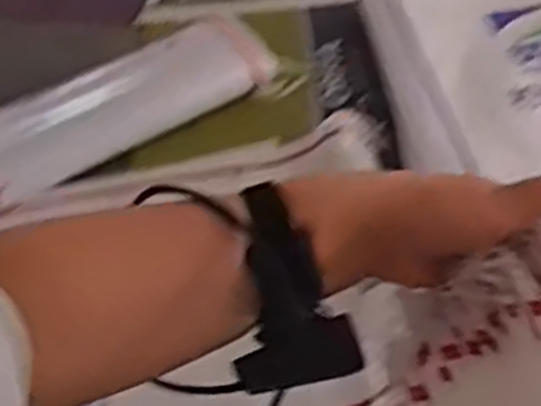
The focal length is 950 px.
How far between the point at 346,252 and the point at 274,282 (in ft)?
0.14

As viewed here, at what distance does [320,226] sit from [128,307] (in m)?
0.11

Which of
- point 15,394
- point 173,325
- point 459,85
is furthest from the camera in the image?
point 459,85

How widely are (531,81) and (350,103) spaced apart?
11.79 inches

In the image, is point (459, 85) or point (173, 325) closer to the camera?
point (173, 325)

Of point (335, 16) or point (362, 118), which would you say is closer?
point (362, 118)

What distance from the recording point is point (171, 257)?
48.2 centimetres

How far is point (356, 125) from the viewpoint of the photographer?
1488mm

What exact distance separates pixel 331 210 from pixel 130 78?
1.12 m

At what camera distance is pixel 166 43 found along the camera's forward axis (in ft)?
5.47

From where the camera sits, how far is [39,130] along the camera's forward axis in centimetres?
153.6

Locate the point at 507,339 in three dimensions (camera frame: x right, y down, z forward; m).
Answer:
(0.138, 0.080, 0.544)

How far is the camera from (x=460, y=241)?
1.769ft

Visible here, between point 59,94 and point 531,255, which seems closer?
point 531,255

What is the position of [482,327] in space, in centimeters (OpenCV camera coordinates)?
(12.5, 7.4, 55.2)

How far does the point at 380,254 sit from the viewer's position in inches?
21.04

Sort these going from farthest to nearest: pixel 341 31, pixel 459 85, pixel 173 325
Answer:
pixel 341 31 → pixel 459 85 → pixel 173 325

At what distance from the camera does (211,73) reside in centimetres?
160.8

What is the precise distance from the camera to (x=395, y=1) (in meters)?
1.64

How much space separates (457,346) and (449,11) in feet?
3.68

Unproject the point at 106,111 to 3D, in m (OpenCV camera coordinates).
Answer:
(-0.261, -0.147, 1.559)

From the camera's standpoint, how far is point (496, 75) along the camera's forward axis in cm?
146.2

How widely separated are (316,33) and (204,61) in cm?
20.3
